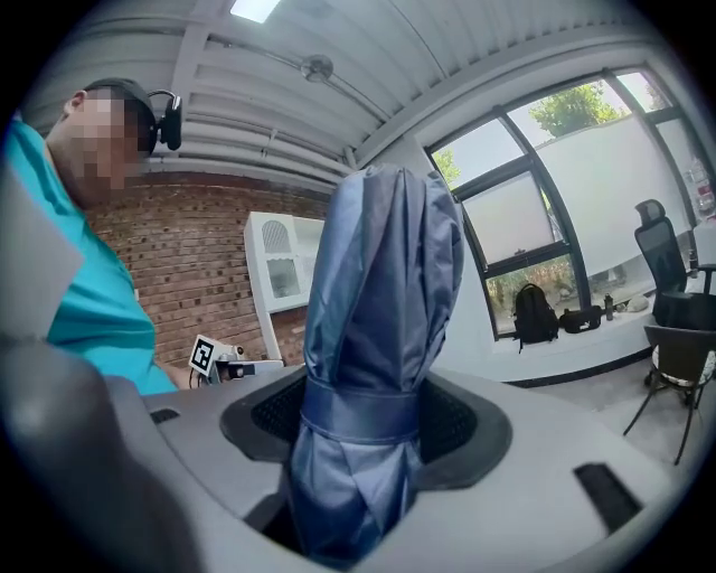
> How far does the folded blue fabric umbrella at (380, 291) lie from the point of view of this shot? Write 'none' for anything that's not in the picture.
0.068 meters from the camera.
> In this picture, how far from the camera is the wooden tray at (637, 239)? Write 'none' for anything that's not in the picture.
none
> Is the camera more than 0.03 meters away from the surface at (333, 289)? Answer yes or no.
Yes
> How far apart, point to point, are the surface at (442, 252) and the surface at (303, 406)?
Best guess: 0.103 meters.
